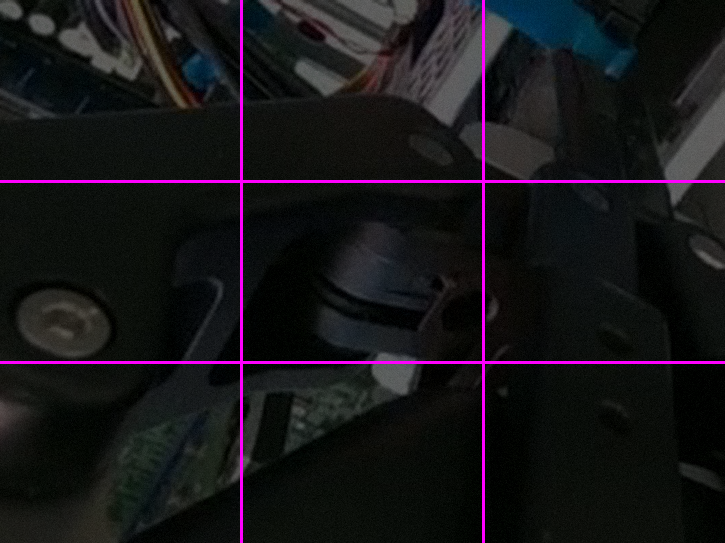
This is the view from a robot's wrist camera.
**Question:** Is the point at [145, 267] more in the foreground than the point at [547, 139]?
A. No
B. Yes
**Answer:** B.

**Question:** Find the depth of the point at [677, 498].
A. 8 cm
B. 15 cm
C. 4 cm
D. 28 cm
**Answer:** A.

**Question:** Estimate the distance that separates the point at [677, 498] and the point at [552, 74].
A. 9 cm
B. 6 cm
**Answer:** A.

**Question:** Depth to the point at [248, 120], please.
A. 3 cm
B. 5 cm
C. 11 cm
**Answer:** C.

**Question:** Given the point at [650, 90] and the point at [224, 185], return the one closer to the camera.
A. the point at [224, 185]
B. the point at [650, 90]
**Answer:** A.

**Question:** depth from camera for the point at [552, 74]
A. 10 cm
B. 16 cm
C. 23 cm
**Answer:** B.

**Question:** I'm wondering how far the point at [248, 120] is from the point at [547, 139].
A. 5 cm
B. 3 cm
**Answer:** A.

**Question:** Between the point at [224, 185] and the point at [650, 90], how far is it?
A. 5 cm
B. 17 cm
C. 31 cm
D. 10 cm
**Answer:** D.

